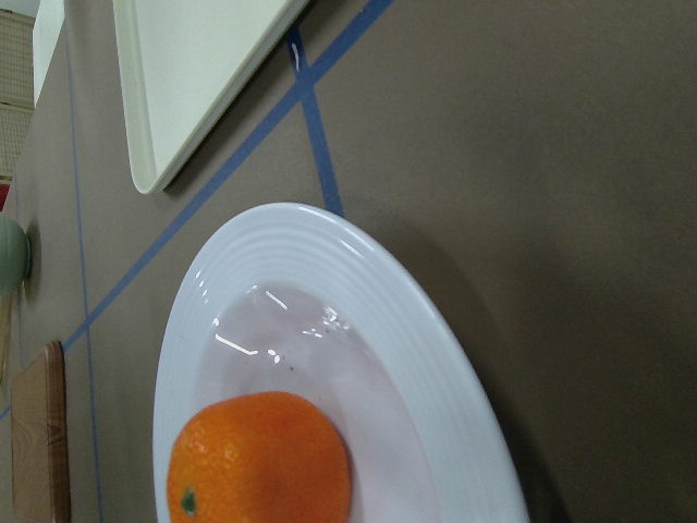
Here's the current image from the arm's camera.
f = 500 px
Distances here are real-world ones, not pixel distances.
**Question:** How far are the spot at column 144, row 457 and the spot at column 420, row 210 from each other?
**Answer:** Estimated: 326 millimetres.

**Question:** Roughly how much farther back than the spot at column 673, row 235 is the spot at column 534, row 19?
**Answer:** Something like 29 millimetres.

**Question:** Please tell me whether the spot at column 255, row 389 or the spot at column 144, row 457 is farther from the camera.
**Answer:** The spot at column 144, row 457 is deeper.

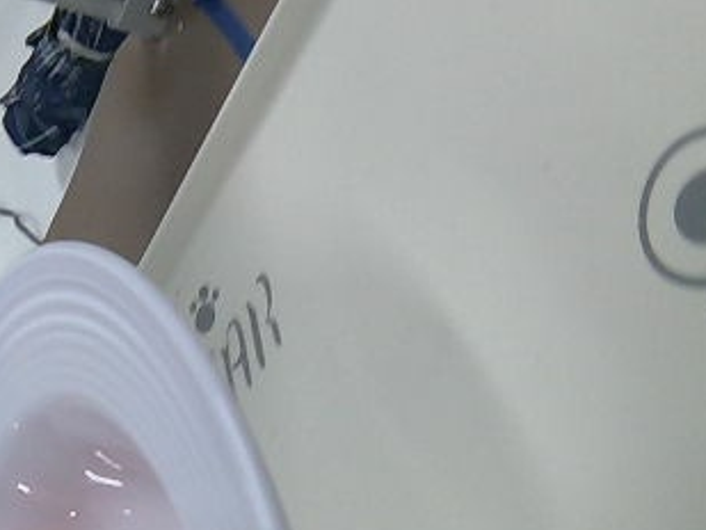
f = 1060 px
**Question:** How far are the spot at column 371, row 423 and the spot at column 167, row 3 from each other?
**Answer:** Estimated: 218 millimetres.

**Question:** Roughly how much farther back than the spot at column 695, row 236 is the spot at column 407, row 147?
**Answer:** Something like 79 millimetres.

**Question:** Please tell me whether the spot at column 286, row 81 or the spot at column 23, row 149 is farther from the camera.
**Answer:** The spot at column 23, row 149 is deeper.

